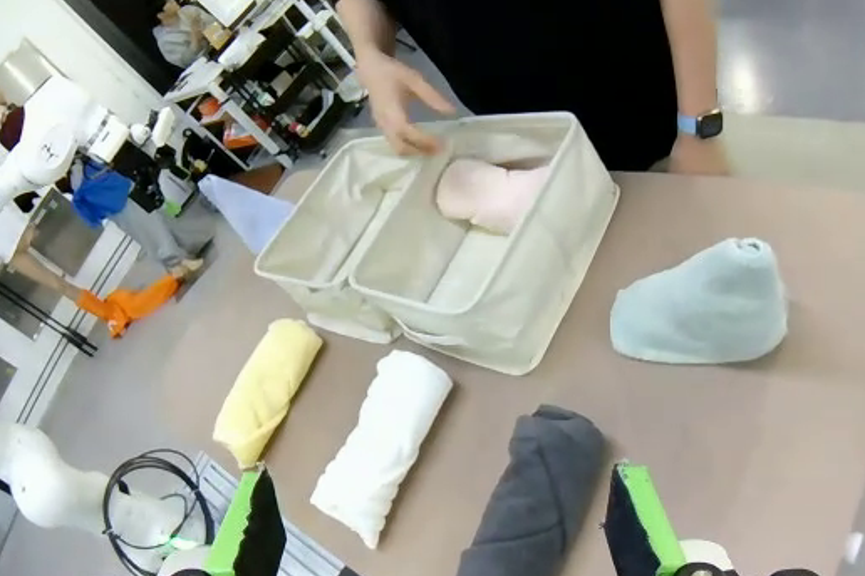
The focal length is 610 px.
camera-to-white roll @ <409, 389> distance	26.5 inches.
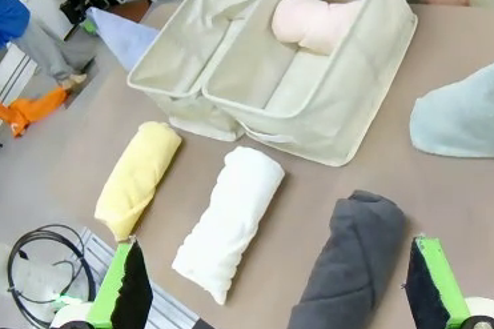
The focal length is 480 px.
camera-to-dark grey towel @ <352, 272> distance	20.4 inches.
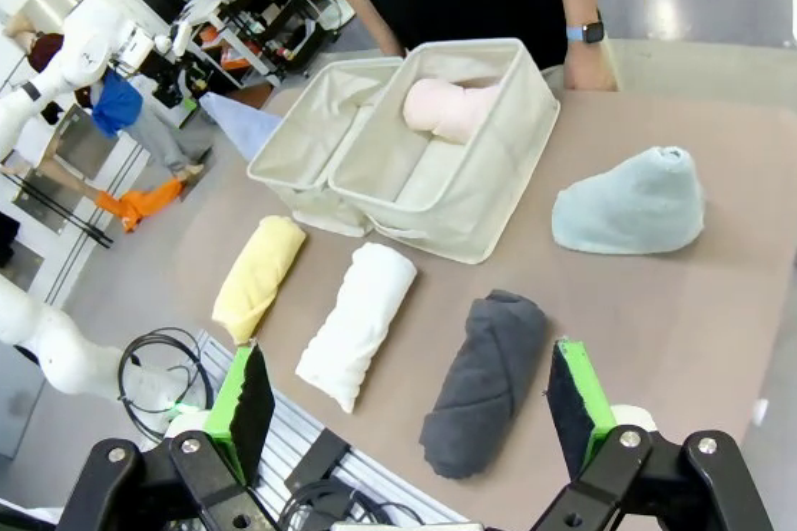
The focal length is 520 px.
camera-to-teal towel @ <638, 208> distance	18.5 inches.
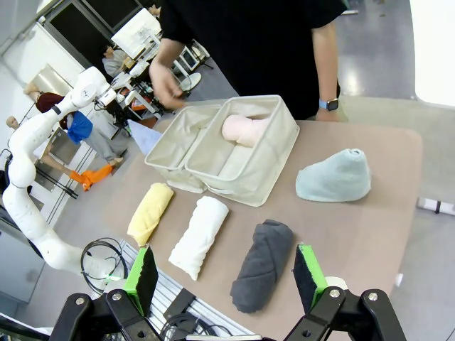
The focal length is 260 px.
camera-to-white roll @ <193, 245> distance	25.5 inches.
